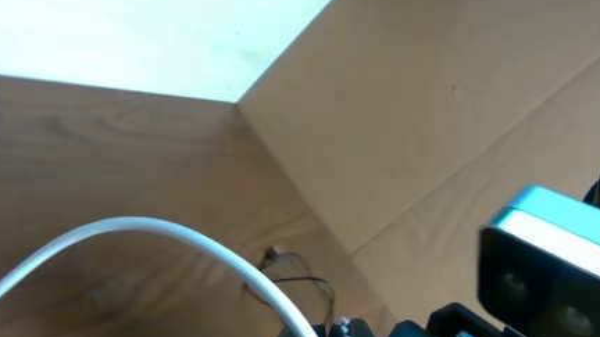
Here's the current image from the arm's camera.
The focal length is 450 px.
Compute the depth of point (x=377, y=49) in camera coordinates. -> 0.870 metres
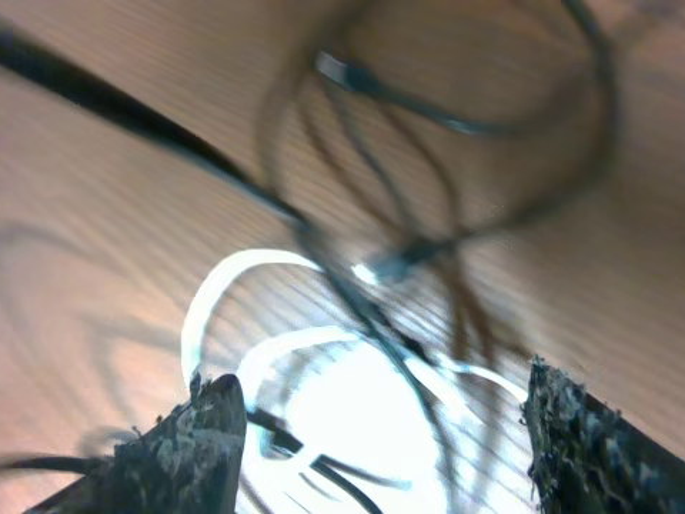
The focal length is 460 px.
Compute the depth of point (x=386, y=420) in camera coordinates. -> 0.198 metres
